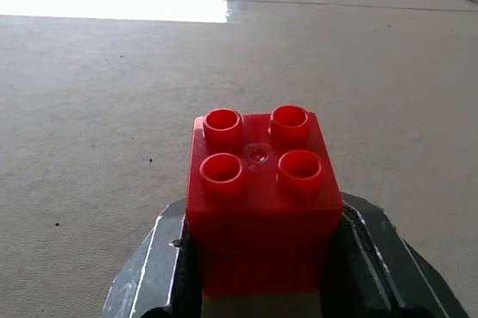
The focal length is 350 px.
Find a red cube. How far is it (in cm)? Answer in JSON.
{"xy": [265, 203], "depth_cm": 6.7}
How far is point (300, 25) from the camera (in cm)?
19.0
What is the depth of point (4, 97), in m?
0.145
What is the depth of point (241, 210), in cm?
6.6
